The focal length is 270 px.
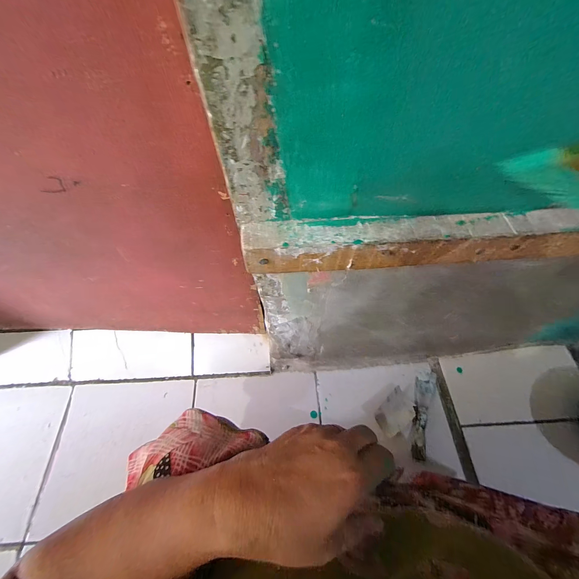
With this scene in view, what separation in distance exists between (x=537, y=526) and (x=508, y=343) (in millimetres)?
413

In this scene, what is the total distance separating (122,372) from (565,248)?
0.859m

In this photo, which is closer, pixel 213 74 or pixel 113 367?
pixel 213 74

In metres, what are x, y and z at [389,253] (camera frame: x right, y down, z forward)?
(0.089, -0.032, 0.239)

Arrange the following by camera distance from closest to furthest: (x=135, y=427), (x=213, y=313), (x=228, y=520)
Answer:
(x=228, y=520), (x=213, y=313), (x=135, y=427)

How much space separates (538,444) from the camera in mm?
601

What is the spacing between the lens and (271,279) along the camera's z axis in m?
0.316

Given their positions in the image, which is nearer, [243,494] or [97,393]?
[243,494]

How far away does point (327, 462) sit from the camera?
0.189 metres

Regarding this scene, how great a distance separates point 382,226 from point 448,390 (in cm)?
62.3

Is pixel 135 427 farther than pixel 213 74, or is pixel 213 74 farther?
pixel 135 427

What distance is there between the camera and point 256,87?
0.467 ft

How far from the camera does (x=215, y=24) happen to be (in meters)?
0.120

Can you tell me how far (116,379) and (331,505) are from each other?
710 millimetres

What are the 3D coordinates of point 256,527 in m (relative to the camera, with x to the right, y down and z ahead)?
(-0.020, 0.147, 0.165)

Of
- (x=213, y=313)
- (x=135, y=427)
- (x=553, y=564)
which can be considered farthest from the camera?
(x=135, y=427)

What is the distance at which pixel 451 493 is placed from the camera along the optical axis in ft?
1.367

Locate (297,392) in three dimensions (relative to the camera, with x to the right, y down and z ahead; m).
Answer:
(0.020, 0.256, 0.666)

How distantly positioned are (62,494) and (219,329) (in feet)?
1.642

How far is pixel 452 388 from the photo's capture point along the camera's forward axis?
0.672m

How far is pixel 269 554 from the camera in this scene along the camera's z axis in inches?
6.38

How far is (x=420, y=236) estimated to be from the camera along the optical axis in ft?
0.742

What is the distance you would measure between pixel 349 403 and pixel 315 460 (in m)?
0.512
